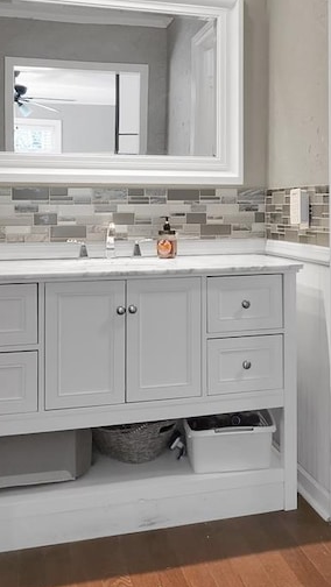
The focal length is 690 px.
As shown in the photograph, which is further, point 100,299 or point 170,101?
point 170,101

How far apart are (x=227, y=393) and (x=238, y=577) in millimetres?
545

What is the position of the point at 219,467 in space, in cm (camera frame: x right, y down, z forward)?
(19, 57, 241)

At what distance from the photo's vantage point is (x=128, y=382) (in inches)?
89.7

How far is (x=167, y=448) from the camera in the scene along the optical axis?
2.59 meters

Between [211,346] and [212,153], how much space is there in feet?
2.97

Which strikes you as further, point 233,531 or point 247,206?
point 247,206

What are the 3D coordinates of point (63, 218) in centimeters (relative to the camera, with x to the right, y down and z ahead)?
(-39, -30, 271)

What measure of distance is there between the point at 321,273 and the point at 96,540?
1.11 m

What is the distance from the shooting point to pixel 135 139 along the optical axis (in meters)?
2.74

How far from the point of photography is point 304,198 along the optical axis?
2.38 m

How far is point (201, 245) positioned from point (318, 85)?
84cm

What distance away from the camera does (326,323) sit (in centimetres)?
230

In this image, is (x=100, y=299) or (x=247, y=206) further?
(x=247, y=206)

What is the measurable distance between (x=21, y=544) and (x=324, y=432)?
39.6 inches

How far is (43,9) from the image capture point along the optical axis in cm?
261

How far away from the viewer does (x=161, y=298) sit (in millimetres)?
2264

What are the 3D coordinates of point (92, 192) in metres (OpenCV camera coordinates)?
(-0.28, -0.40, 2.73)

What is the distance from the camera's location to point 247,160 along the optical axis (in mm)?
2854

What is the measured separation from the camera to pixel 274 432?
2542mm

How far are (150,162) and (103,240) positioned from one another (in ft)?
1.20
